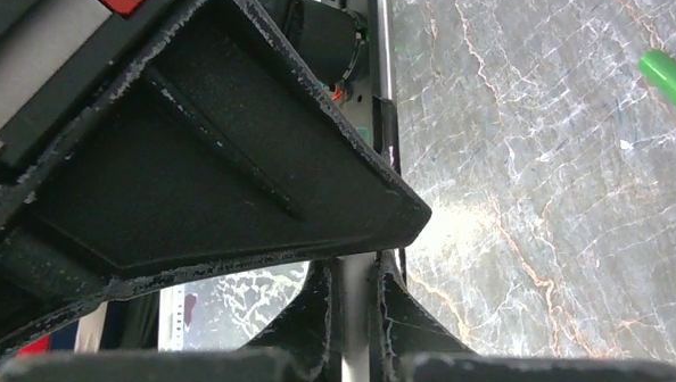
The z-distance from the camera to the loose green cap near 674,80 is 8.0 in.
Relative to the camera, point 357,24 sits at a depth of 15.8 in.
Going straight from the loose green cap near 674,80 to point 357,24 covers 9.9 in.
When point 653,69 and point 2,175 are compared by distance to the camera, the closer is point 2,175.
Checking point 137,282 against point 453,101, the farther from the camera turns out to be point 453,101.
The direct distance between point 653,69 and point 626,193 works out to 2.2 in.
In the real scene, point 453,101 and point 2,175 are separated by 11.1 in, point to point.
